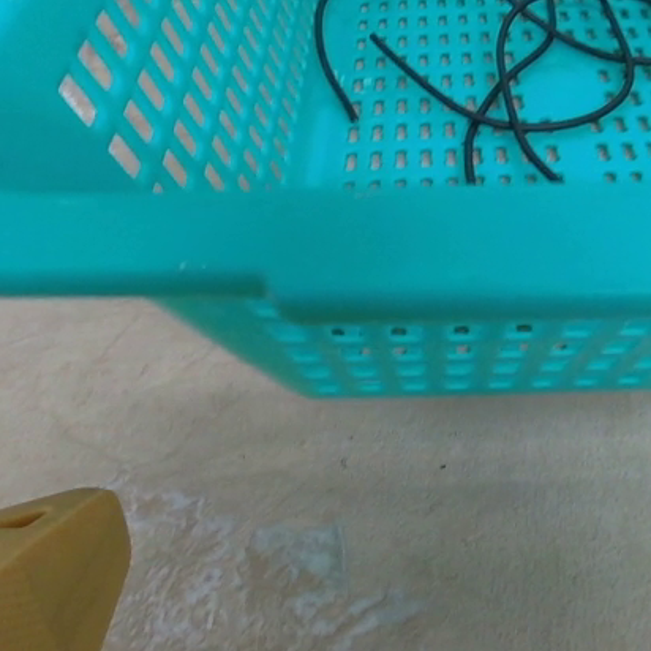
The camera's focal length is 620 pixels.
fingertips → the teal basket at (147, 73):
0.111 m.
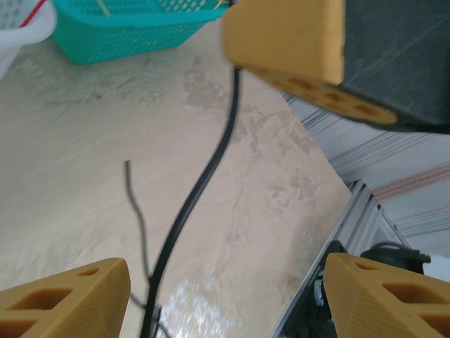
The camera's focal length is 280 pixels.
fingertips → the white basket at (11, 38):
0.236 m.
